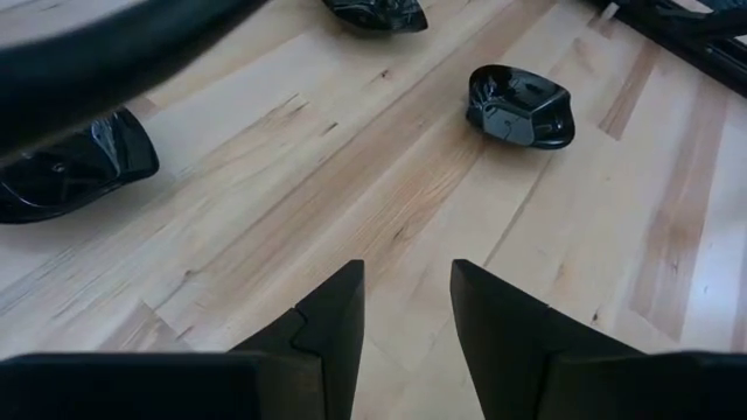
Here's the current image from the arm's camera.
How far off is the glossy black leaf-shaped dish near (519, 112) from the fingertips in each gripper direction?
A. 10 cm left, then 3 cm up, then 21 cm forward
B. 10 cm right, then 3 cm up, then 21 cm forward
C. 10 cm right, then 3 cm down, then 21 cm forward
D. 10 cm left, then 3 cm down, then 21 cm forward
B

